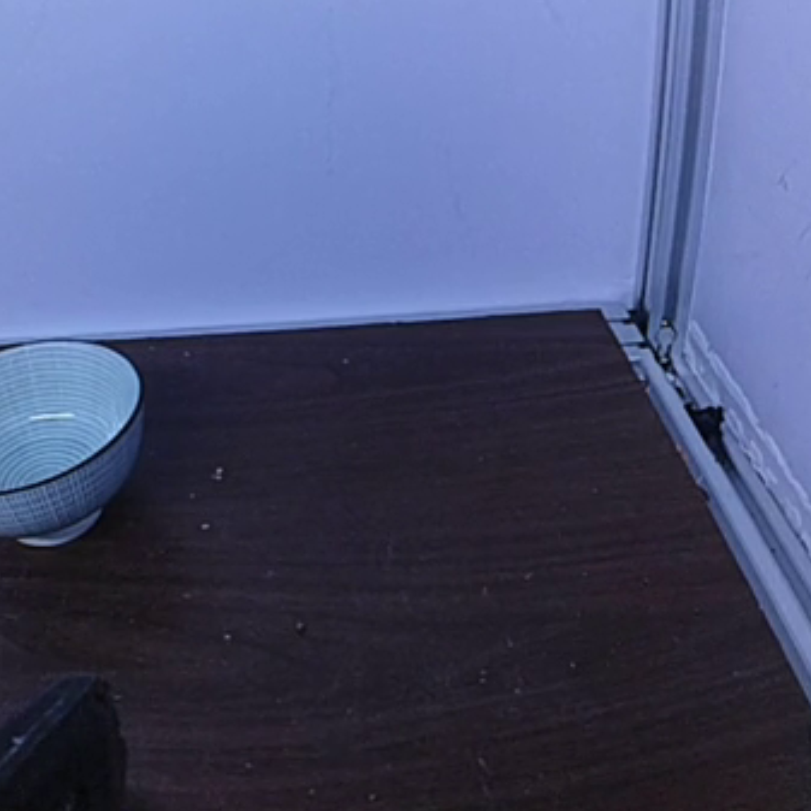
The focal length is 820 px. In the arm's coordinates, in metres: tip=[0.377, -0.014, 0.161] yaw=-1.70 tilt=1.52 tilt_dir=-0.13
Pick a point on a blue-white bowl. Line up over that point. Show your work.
Blue-white bowl: at (25, 436)
Going straight down, the gripper lands: below the image
Gap right in the image ≈ -0.205 m
Gap up in the image ≈ 0.222 m
Image right, in the arm's axes = (cos(yaw), sin(yaw)) = (cos(-1.70), sin(-1.70)) = (-0.129, -0.992)
Image up, in the arm's axes = (-sin(yaw), cos(yaw)) = (0.992, -0.129)
Move = gap right × image right + gap up × image up = -0.205 × (-0.129, -0.992) + 0.222 × (0.992, -0.129) = (0.247, 0.175) m
Target = tip + move = (0.377, -0.014) + (0.247, 0.175) = (0.624, 0.161) m
Distance to move = √(0.247² + 0.175²) = 0.303 m
Lined up already (within 0.02 m)? 0.303 ≥ 0.02, so no
